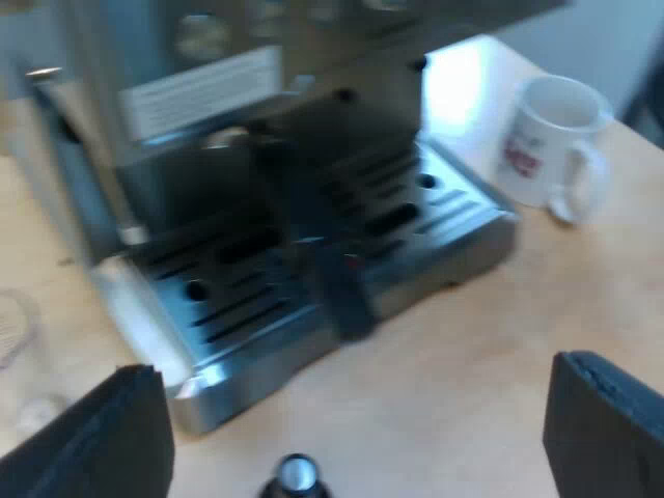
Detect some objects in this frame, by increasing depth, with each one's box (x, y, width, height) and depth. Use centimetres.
clear glass: [0, 289, 67, 165], 39.2 cm
silver espresso machine: [0, 0, 562, 433], 48.2 cm
white mug: [496, 76, 117, 147], 60.2 cm

